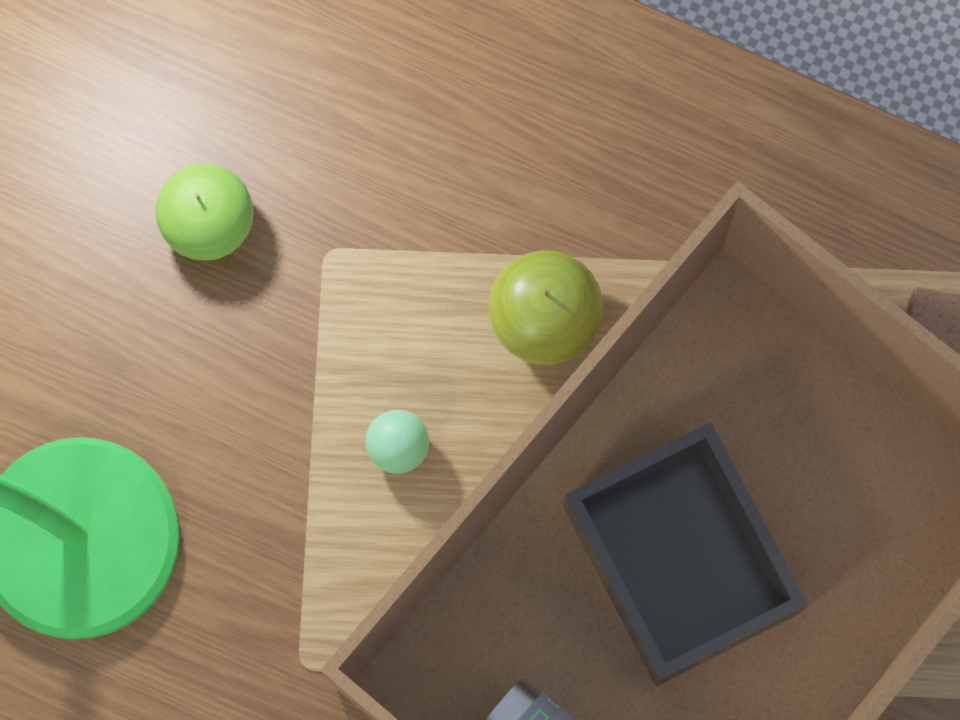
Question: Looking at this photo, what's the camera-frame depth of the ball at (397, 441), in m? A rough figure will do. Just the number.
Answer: 1.5

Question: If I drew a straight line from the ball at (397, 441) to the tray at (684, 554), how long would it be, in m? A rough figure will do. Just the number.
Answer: 0.2

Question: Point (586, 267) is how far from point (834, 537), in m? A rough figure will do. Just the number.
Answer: 0.2

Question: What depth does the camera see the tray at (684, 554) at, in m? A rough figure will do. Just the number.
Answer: 1.5

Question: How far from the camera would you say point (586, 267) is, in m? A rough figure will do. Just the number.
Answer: 1.5

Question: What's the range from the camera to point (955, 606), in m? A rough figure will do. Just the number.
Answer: 1.4

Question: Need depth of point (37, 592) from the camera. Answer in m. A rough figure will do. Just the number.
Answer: 1.5

